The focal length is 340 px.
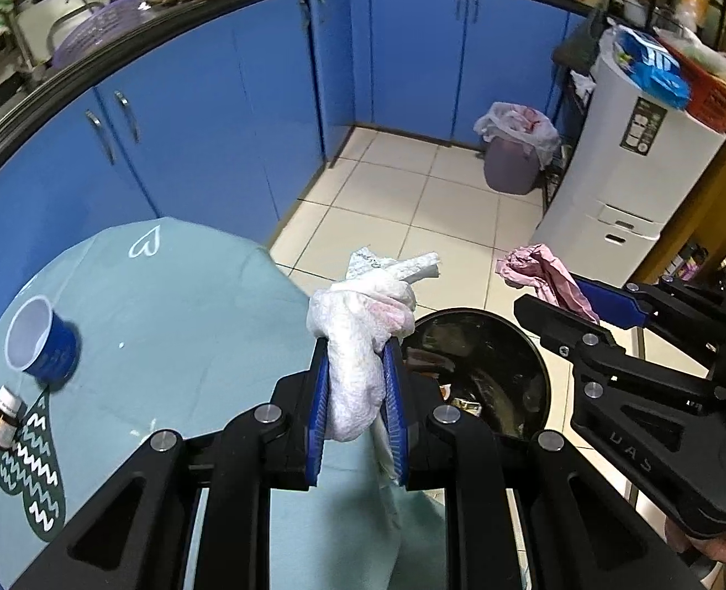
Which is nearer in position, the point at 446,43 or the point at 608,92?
the point at 608,92

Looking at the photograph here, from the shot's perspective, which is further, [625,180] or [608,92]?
[625,180]

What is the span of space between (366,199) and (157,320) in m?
1.033

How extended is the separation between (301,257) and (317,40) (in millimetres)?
711

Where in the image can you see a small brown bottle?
(0, 412)

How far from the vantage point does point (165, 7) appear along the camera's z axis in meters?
0.517

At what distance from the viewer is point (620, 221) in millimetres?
695

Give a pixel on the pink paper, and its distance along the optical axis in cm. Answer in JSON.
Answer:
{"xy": [541, 274], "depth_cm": 15.1}

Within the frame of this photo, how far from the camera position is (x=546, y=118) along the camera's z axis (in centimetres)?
105.0

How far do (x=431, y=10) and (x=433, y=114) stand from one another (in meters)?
0.470

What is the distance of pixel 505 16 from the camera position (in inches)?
32.29

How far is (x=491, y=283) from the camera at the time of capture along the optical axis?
3.311 feet

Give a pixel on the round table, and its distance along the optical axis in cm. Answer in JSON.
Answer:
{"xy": [182, 302], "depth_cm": 28.8}

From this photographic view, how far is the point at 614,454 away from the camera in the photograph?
0.074 m

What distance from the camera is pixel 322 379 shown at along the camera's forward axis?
0.095m

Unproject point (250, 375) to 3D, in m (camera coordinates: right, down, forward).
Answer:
(-0.087, 0.064, 0.252)

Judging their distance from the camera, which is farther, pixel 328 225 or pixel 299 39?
pixel 328 225

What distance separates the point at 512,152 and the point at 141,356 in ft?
4.027

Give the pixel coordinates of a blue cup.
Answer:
(41,340)

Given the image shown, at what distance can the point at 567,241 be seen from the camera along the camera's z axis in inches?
33.28

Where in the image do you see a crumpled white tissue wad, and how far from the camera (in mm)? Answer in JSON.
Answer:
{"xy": [359, 335], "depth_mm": 112}

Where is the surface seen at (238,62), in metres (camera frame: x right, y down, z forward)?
(-0.290, -0.535, 0.619)
